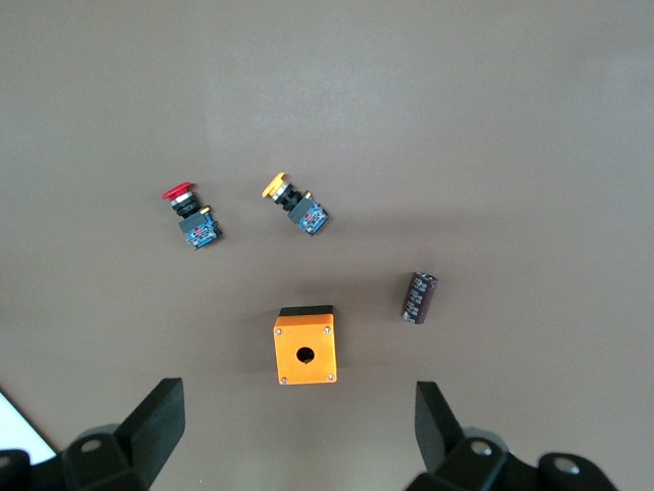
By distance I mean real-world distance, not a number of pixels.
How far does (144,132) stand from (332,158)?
233 mm

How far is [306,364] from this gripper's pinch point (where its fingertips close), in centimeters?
32.8

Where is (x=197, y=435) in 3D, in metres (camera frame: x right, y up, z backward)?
(-0.196, -0.280, -0.585)

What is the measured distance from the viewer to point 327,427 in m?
0.577

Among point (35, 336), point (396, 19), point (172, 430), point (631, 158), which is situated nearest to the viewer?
point (172, 430)

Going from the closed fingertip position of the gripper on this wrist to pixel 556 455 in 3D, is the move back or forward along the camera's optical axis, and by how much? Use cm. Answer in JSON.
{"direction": "back", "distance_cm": 6.2}

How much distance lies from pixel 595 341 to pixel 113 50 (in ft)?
2.355

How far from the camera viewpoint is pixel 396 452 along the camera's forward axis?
0.585 m

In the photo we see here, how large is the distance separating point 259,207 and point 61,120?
262mm

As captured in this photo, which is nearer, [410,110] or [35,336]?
[410,110]

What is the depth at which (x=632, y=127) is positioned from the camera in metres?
0.469

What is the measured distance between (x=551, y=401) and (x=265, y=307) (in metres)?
0.427

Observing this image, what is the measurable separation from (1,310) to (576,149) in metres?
0.784

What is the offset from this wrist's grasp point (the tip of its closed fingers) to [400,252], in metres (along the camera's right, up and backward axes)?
(0.102, 0.053, -0.347)

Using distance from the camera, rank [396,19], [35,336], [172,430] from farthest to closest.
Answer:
[35,336] → [396,19] → [172,430]

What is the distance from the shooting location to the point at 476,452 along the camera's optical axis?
0.102 meters

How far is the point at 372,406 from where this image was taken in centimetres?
56.7

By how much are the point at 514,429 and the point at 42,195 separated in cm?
72.2

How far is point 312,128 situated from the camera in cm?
47.7

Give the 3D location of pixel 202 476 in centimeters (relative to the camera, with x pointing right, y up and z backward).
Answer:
(-19.5, -35.2, -60.2)

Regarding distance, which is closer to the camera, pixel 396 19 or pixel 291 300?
pixel 396 19

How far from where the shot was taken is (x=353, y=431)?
577 mm

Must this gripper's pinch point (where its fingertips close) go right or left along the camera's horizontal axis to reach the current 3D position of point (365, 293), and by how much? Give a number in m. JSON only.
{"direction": "right", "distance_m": 0.058}

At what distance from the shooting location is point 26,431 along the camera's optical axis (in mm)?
582

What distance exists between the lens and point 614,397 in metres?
0.555

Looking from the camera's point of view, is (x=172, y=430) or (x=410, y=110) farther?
(x=410, y=110)

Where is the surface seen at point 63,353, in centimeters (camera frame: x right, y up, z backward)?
(-37.7, -15.1, -55.6)
